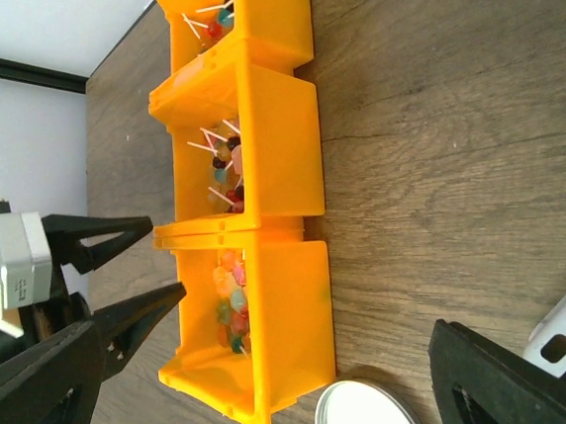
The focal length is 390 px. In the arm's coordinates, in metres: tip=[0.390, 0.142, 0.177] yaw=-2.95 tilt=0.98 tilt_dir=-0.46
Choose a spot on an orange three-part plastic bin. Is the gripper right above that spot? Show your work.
Orange three-part plastic bin: at (239, 77)
Going straight down, the gripper lands at: (503, 290)
Gap right in the image ≈ -0.122 m
Gap up in the image ≈ 0.132 m
Image right, in the arm's axes = (cos(yaw), sin(yaw)) = (cos(-2.95), sin(-2.95)) = (-0.982, -0.190)
Image up, in the arm's axes = (-sin(yaw), cos(yaw)) = (0.190, -0.982)
Move = gap right × image right + gap up × image up = -0.122 × (-0.982, -0.190) + 0.132 × (0.190, -0.982) = (0.145, -0.106) m
New position = tip + move = (0.390, 0.142) + (0.145, -0.106) = (0.535, 0.036) m
Length of the move = √(0.145² + (-0.106)²) = 0.180 m
Lined up (within 0.02 m)? 0.180 ≥ 0.02, so no
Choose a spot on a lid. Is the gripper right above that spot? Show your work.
Lid: at (354, 410)
Going straight down, the gripper lands at: (503, 290)
Gap right in the image ≈ -0.096 m
Gap up in the image ≈ -0.091 m
Image right, in the arm's axes = (cos(yaw), sin(yaw)) = (cos(-2.95), sin(-2.95)) = (-0.982, -0.190)
Image up, in the arm's axes = (-sin(yaw), cos(yaw)) = (0.190, -0.982)
Move = gap right × image right + gap up × image up = -0.096 × (-0.982, -0.190) + (-0.091) × (0.190, -0.982) = (0.077, 0.108) m
New position = tip + move = (0.390, 0.142) + (0.077, 0.108) = (0.467, 0.250) m
Length of the move = √(0.077² + 0.108²) = 0.133 m
Lined up (within 0.02 m)? 0.133 ≥ 0.02, so no
